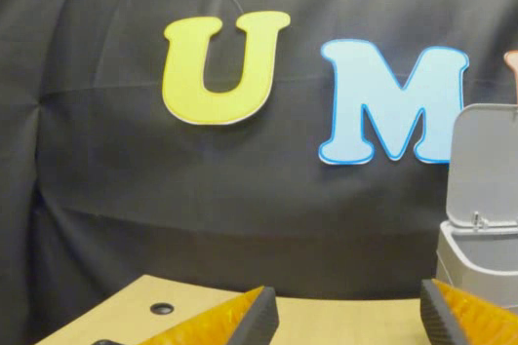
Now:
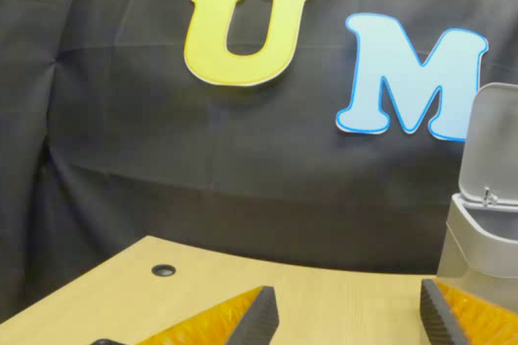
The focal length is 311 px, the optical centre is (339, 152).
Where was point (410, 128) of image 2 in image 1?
[395, 154]
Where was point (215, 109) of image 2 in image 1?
[198, 148]
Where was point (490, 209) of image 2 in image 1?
[481, 233]
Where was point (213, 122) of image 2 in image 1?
[197, 161]
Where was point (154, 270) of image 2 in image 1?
[153, 308]
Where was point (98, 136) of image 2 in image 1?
[87, 178]
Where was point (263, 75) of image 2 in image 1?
[242, 112]
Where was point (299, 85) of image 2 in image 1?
[280, 119]
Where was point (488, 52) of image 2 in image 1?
[469, 67]
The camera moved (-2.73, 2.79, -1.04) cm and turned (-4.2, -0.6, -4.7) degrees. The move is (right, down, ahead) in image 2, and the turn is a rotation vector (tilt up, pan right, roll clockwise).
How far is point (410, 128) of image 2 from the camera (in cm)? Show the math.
Match in image 1: (395, 154)
Lens distortion: small
With the camera's turn undone = (395, 154) rotated by (4.2, 0.6, 4.7) degrees = (399, 136)
Parallax in x = 399 - 410 = -11 px
Pixels from centre = 399 - 339 = 60 px
Depth = (focal length × move right - pixels from centre × move ahead) / parallax = (311 × (-2.73) - 60 × (-1.04)) / (-11) = (-849.03 - (-62.4)) / (-11) = -786.63 / (-11) = 71.5 cm
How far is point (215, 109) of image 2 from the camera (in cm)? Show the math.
Match in image 1: (198, 148)
Lens distortion: too large to triangulate
Depth ≈ 70.9 cm
